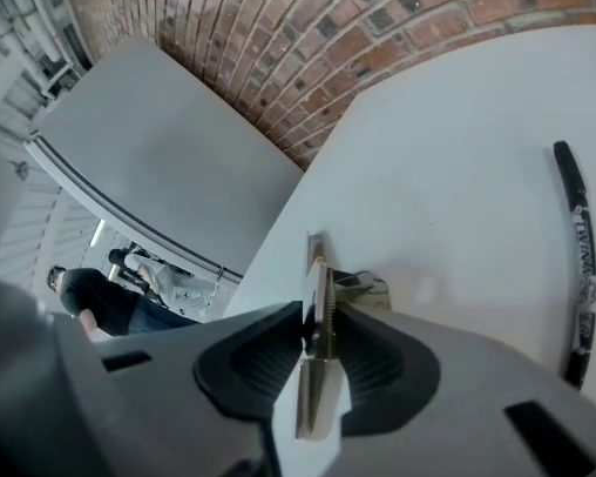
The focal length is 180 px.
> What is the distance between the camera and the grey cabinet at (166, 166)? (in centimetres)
46.4cm
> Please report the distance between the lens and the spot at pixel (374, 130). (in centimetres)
21.6cm
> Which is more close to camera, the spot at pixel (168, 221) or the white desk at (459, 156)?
The white desk at (459, 156)
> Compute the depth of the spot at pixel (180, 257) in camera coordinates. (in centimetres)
52.3cm
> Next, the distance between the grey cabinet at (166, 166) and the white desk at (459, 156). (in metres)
0.675m
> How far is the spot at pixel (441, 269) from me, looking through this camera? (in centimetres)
9.0cm
